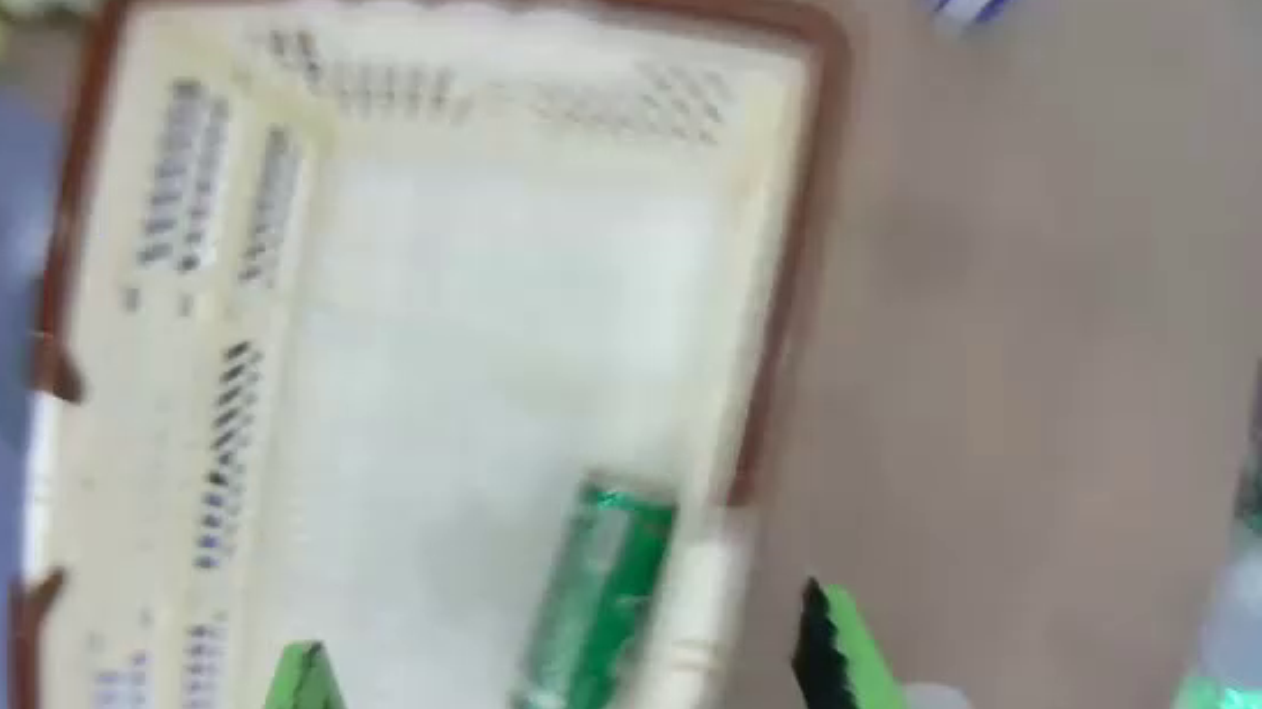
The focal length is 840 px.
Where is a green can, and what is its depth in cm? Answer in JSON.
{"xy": [594, 603], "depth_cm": 39.5}
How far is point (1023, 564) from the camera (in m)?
0.402
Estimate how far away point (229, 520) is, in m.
0.432
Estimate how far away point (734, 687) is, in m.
0.436
